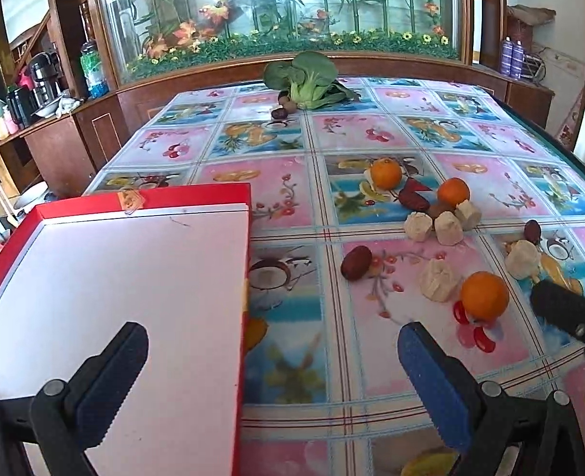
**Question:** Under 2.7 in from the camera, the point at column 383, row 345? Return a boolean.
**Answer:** false

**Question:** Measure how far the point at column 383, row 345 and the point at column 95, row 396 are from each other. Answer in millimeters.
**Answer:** 151 mm

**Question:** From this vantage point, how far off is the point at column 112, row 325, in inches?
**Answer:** 6.6 in

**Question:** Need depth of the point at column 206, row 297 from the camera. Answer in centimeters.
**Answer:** 19.1 cm

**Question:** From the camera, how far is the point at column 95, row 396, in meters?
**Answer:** 0.058 m

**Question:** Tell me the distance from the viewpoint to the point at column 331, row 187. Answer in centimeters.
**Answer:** 28.9 cm

